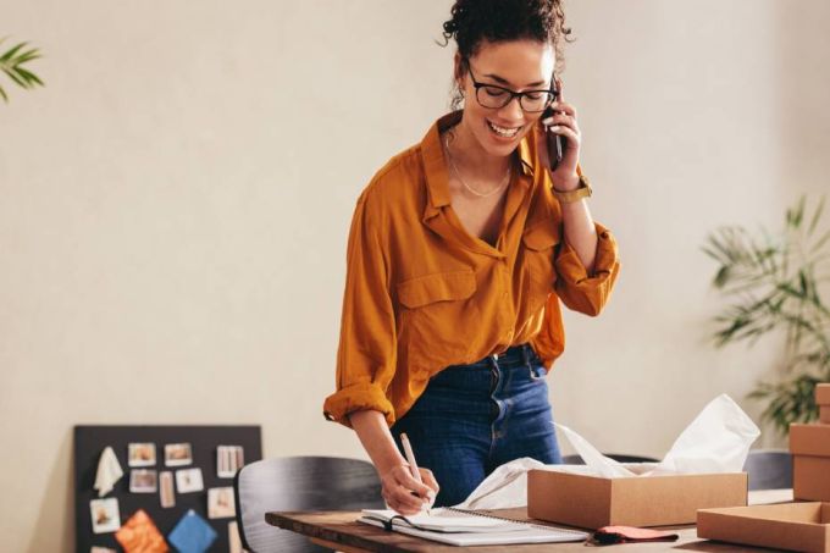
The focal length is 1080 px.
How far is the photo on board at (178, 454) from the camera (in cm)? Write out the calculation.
Edge pixels: (164, 454), (192, 454)
True size ≈ 9.2 cm
Size in pixels = 192 − 164 = 28 px
Distance = focal length × true size ÷ size in pixels = 1080 × 9.2 ÷ 28 = 354.9 cm
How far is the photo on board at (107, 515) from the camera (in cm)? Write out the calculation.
Edge pixels: (105, 498), (105, 533)
True size ≈ 11.1 cm
Size in pixels = 533 − 498 = 35 px
Distance = focal length × true size ÷ size in pixels = 1080 × 11.1 ÷ 35 = 342.5 cm
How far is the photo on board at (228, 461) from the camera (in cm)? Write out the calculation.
Edge pixels: (230, 445), (230, 478)
True size ≈ 11.2 cm
Size in pixels = 478 − 445 = 33 px
Distance = focal length × true size ÷ size in pixels = 1080 × 11.2 ÷ 33 = 366.5 cm
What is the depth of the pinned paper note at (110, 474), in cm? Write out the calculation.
Edge pixels: (112, 447), (99, 496)
True size ≈ 15.9 cm
Size in pixels = √((112 − 99)² + (496 − 447)²) = 51 px
Distance = focal length × true size ÷ size in pixels = 1080 × 15.9 ÷ 51 = 336.7 cm
